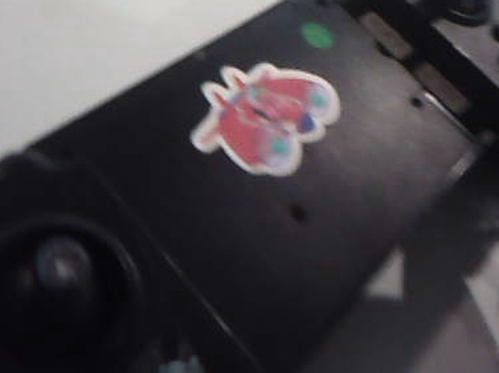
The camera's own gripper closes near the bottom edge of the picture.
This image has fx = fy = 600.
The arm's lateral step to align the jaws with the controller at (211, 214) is 0.5 centimeters right.
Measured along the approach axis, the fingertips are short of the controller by 5.4 centimeters.
